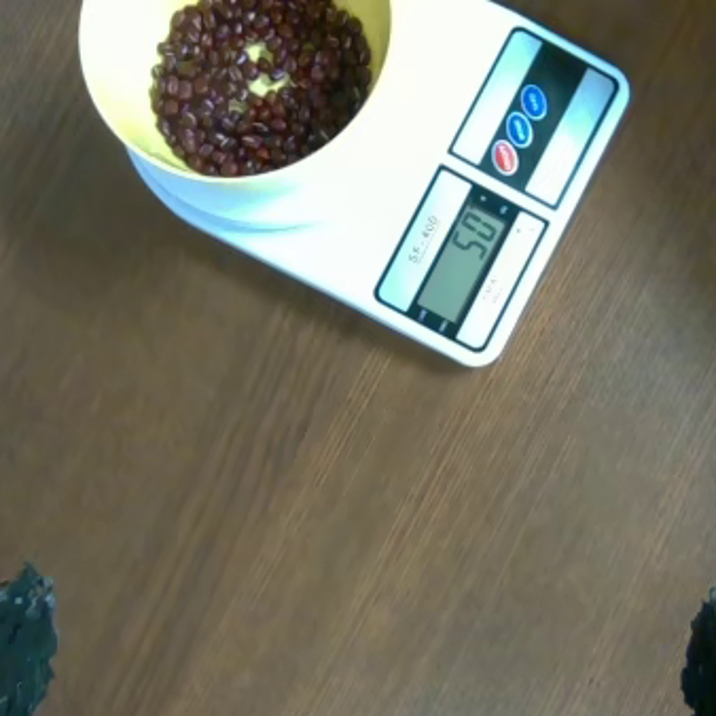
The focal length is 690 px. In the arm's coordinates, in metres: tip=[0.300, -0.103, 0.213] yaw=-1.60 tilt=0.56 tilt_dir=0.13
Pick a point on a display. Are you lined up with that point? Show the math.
Display: at (462, 257)
Going straight down, the gripper lands at: (427, 504)
Error right in the picture ≈ 0.016 m
Error up in the picture ≈ 0.111 m
Picture right, in the arm's axes = (cos(yaw), sin(yaw)) = (cos(-1.60), sin(-1.60)) = (-0.029, -1.000)
Picture up, in the arm's axes = (-sin(yaw), cos(yaw)) = (1.000, -0.029)
Move = error right × picture right + error up × picture up = 0.016 × (-0.029, -1.000) + 0.111 × (1.000, -0.029) = (0.111, -0.019) m
New position = tip + move = (0.300, -0.103) + (0.111, -0.019) = (0.411, -0.122) m
Length of the move = √(0.111² + (-0.019)²) = 0.113 m
Lined up (within 0.02 m)? 0.113 ≥ 0.02, so no
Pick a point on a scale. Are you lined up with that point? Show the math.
Scale: at (454, 183)
Going straight down, the gripper lands at: (427, 504)
Error right in the picture ≈ 0.012 m
Error up in the picture ≈ 0.143 m
Picture right, in the arm's axes = (cos(yaw), sin(yaw)) = (cos(-1.60), sin(-1.60)) = (-0.029, -1.000)
Picture up, in the arm's axes = (-sin(yaw), cos(yaw)) = (1.000, -0.029)
Move = error right × picture right + error up × picture up = 0.012 × (-0.029, -1.000) + 0.143 × (1.000, -0.029) = (0.143, -0.016) m
New position = tip + move = (0.300, -0.103) + (0.143, -0.016) = (0.443, -0.119) m
Length of the move = √(0.143² + (-0.016)²) = 0.144 m
Lined up (within 0.02 m)? 0.144 ≥ 0.02, so no
